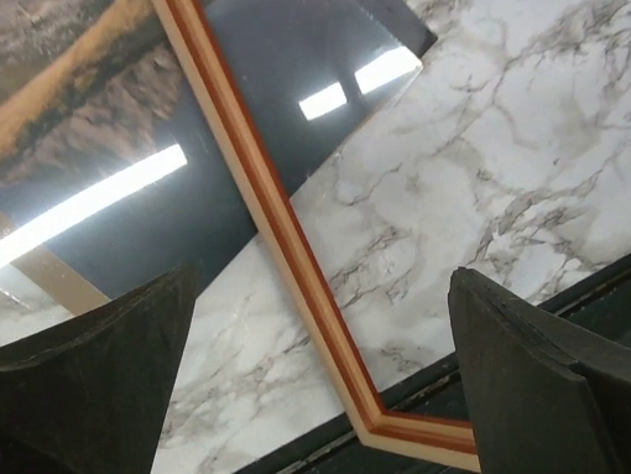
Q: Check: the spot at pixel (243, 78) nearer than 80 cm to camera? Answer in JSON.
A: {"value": true}
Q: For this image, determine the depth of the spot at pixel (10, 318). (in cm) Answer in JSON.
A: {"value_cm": 33.0}
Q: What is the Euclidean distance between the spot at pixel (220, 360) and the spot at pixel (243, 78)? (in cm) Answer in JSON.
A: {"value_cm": 20.2}
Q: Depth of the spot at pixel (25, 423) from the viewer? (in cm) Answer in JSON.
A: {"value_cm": 7.3}
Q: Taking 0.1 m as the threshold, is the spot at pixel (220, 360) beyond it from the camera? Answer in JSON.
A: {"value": true}
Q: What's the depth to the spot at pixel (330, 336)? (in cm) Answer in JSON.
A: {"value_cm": 35.9}
